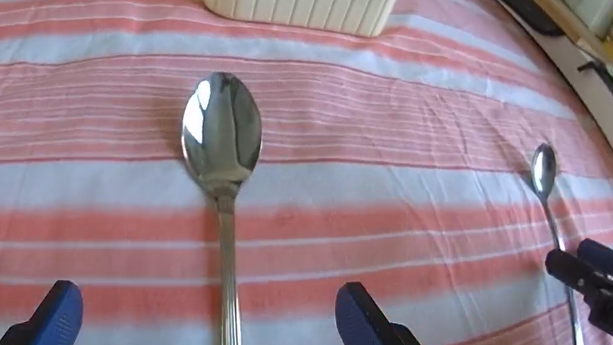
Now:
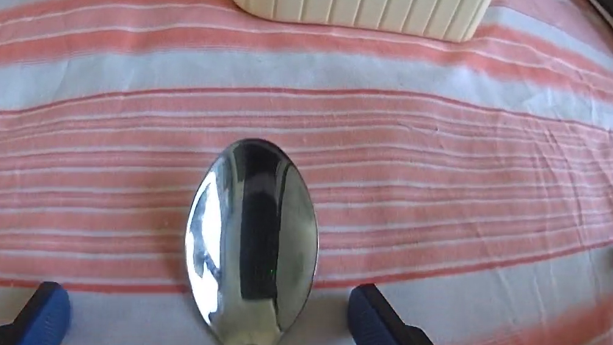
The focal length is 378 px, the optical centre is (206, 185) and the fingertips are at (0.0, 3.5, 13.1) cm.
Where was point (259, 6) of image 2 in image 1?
[223, 8]
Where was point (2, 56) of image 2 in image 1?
[39, 29]
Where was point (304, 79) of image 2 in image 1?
[252, 52]
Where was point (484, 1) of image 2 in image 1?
[386, 6]
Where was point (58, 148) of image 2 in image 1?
[93, 83]
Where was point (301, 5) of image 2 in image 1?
[252, 9]
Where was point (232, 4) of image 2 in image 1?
[204, 7]
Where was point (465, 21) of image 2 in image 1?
[372, 20]
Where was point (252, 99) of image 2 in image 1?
[218, 62]
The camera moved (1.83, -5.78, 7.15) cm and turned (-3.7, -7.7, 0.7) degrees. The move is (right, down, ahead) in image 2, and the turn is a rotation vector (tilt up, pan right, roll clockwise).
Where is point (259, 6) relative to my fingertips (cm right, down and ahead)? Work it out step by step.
In image 1: (223, 8)
Lens distortion: too large to triangulate
Estimated depth: about 17.4 cm
Right of the camera: about 2.7 cm
Down from the camera: about -9.0 cm
From the fingertips = (right, down, depth) - fingertips = (2.7, -9.0, 17.4) - (0.0, 3.5, 13.1) = (2.7, -12.5, 4.3) cm
Would closing now pinch that exact spot? no
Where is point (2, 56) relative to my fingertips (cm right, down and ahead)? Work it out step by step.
In image 1: (39, 29)
Lens distortion: noticeable, but triangulation still works here
Without the rotation = (39, 29) rotated by (3.7, 7.7, -0.7) degrees = (91, 10)
Shift in x = 91 - 2 = 89 px
Pixels from centre = 91 - 206 = -115 px
Depth = (focal length * move right - pixels from centre * move ahead) / shift = (378 * 1.83 - (-115) * 7.15) / 89 = (691.74 - (-822.25)) / 89 = 1513.99 / 89 = 17.0 cm
Right of the camera: about -10.8 cm
Down from the camera: about -6.8 cm
From the fingertips = (right, down, depth) - fingertips = (-10.8, -6.8, 17.0) - (0.0, 3.5, 13.1) = (-10.8, -10.3, 3.9) cm
Would closing now pinch that exact spot? no
